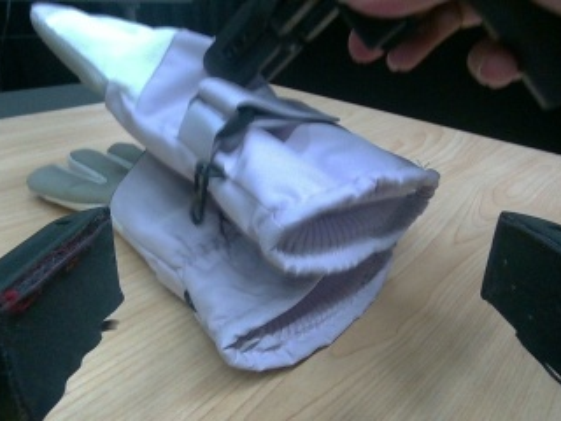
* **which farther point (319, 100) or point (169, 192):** point (319, 100)
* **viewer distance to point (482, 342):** 176 mm
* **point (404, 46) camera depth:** 152 mm
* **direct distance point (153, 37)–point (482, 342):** 216 mm
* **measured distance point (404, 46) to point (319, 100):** 423 mm
